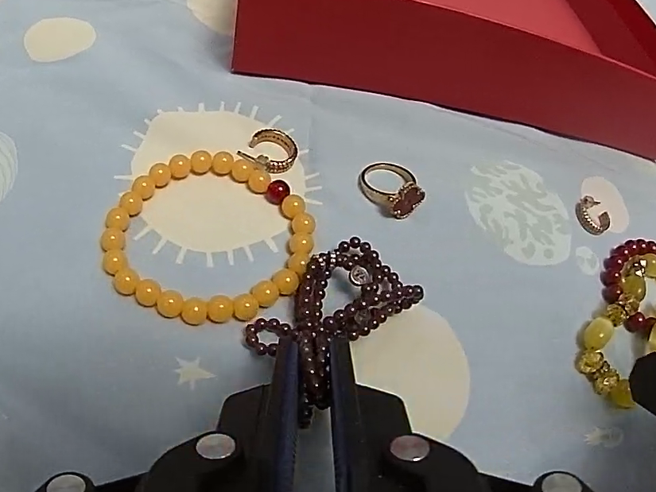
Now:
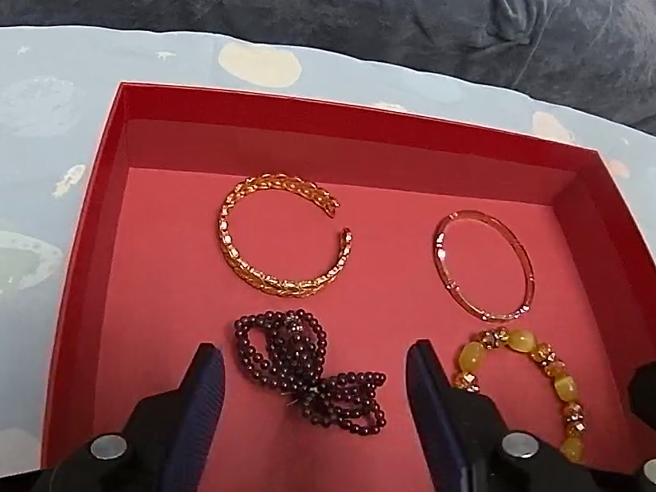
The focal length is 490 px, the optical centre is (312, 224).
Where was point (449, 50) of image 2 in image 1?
out of view
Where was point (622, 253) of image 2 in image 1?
out of view
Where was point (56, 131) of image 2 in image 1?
out of view
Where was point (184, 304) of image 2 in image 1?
out of view
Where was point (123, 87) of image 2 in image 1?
out of view
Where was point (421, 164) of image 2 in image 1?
out of view
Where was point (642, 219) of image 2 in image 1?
out of view
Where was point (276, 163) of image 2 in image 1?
out of view
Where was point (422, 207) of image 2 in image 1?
out of view
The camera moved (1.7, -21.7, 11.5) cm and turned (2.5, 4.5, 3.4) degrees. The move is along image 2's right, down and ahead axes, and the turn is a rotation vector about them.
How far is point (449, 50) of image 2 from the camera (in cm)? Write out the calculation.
Match in image 1: out of view, so can't triangulate
Depth by eye ≈ 74.2 cm
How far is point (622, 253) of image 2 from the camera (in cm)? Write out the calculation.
Match in image 1: out of view, so can't triangulate
Depth by eye ≈ 21.1 cm
